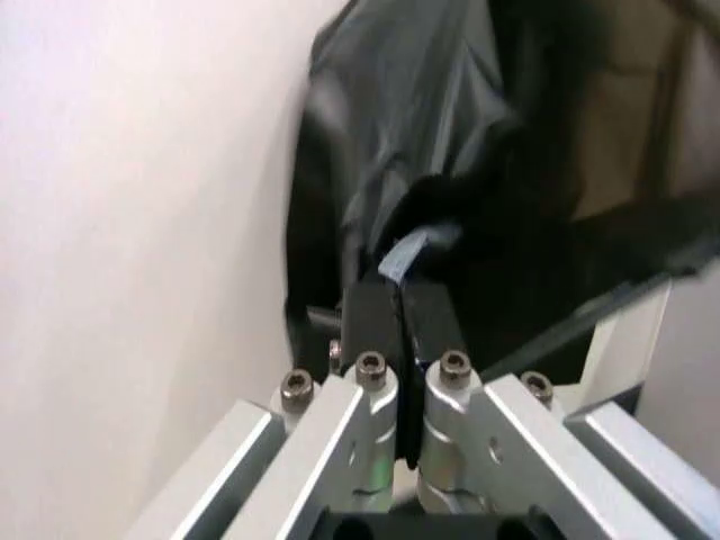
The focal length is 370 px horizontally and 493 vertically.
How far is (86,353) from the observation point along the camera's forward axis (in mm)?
297

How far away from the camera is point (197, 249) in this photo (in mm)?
306

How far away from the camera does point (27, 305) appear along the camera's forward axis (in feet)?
0.893

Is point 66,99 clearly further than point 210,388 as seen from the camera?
No

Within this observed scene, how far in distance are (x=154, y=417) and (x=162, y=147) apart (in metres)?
0.186

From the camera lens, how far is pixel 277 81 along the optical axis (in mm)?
293

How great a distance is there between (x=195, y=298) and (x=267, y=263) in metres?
0.066

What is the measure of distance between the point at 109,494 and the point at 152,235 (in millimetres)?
197

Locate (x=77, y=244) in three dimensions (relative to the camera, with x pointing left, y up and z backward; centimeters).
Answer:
(21.5, 1.8, -27.3)

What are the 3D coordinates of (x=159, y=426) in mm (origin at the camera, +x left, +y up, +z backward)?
(188, -106, -338)

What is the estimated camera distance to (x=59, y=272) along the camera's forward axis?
0.899 feet

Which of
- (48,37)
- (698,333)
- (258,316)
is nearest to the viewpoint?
(48,37)

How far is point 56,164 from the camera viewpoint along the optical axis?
10.04 inches

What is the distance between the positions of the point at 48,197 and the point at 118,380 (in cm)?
12.4

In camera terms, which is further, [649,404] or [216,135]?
[649,404]

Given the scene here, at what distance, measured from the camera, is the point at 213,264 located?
31.5 centimetres

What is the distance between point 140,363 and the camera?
31.5 cm

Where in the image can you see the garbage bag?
[450,135]
